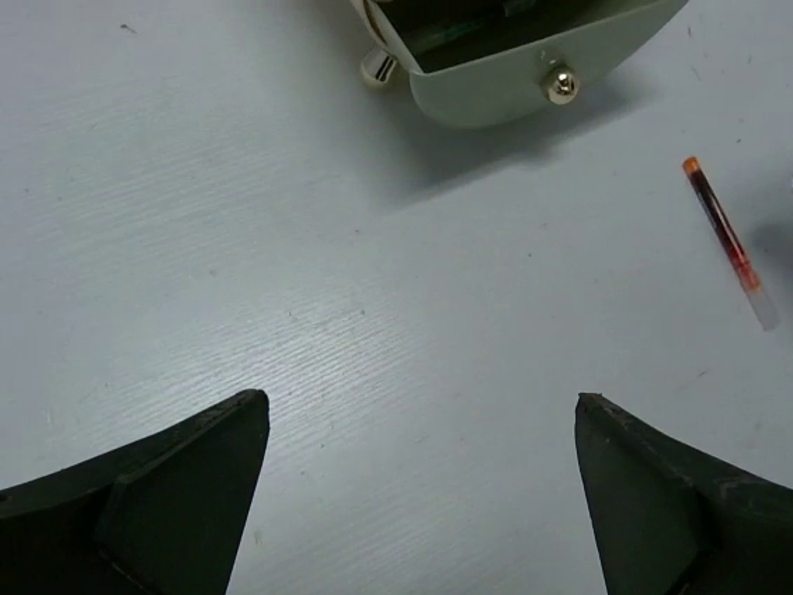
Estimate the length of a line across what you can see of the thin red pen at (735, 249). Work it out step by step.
Actual span ≈ 14.3 cm
Endpoints: (689, 158), (774, 327)
Apparent span = √((774 − 689)² + (327 − 158)²) = 189 px
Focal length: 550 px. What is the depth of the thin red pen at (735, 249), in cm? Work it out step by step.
Distance from the camera = focal length × actual span ÷ apparent span = 550 × 14.3 ÷ 189 = 41.6 cm
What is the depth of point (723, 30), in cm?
48.0
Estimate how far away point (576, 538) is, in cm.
32.6
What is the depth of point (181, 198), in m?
0.328
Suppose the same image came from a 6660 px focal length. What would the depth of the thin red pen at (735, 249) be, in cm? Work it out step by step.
Distance from the camera = focal length × actual span ÷ apparent span = 6660 × 14.3 ÷ 189 = 503.9 cm
